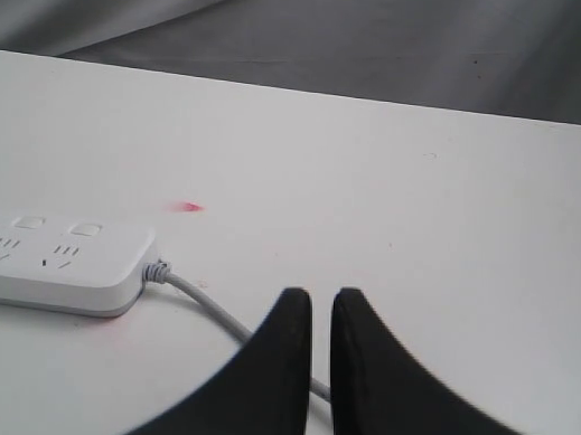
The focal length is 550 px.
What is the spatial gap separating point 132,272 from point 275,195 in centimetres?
17.0

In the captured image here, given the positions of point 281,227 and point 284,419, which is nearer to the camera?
point 284,419

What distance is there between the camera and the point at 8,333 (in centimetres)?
35.7

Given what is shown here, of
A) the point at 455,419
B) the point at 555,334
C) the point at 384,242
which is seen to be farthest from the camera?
the point at 384,242

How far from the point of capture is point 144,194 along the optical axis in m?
0.494

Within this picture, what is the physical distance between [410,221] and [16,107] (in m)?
0.456

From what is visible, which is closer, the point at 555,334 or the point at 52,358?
the point at 52,358

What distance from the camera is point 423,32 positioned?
1136 millimetres

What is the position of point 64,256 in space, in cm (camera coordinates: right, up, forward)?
(-14.9, -2.6, 37.4)

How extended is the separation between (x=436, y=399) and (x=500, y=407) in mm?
286

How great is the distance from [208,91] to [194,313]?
0.389 meters

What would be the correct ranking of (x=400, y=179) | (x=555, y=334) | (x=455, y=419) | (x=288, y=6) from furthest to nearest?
(x=288, y=6) → (x=400, y=179) → (x=555, y=334) → (x=455, y=419)

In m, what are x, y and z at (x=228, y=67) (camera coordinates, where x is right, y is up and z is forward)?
(-0.141, 0.344, 1.264)

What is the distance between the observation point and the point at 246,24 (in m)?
1.195

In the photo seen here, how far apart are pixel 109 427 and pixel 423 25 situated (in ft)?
3.403

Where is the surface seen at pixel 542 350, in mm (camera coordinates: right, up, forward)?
(165, -87, 360)

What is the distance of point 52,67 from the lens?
0.735 metres

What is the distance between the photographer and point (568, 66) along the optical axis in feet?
3.618

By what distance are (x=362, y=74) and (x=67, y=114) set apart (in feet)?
2.439

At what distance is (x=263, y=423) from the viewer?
0.066 m

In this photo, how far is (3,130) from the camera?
1.917 ft

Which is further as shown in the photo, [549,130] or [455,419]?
[549,130]

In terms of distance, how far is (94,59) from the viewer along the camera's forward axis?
131.3cm
